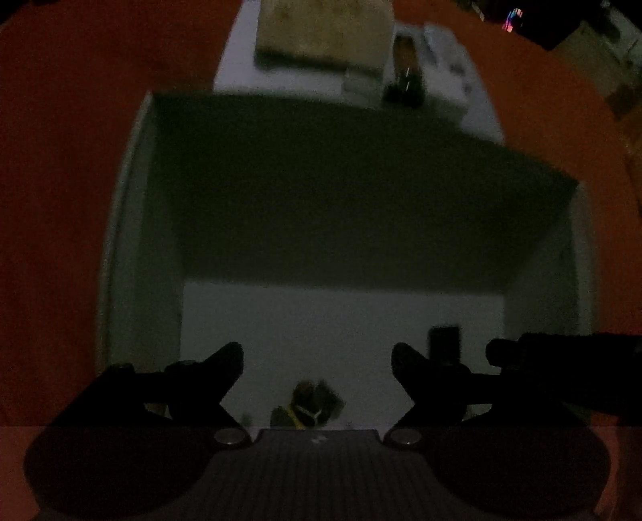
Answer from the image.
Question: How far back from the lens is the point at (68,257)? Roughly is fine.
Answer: about 10 inches

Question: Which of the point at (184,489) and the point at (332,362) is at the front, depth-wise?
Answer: the point at (184,489)

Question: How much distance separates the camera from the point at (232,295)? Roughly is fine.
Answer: about 10 inches

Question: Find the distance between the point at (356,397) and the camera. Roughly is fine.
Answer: about 11 inches

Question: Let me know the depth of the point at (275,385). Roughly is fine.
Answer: about 10 inches

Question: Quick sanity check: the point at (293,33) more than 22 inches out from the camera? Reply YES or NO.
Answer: NO

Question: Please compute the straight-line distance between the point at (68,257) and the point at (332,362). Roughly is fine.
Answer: about 12 inches

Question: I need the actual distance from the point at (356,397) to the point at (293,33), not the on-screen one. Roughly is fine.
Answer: about 15 inches

